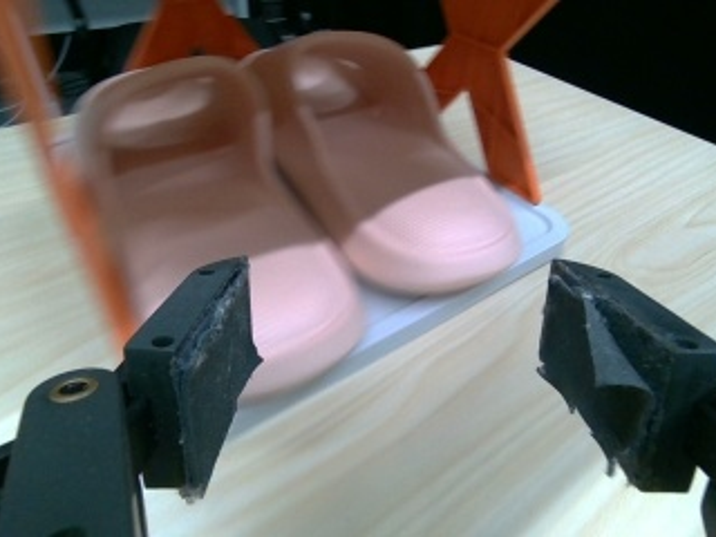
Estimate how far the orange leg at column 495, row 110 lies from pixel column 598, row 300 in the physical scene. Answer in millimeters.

about 225 mm

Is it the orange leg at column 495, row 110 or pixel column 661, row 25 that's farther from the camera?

pixel column 661, row 25

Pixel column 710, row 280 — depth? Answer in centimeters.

about 27.3 cm

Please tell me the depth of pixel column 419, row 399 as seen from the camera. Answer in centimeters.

about 20.1 cm

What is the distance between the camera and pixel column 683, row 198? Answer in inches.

about 13.4 in

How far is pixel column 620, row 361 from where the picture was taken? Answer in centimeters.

about 7.9 cm

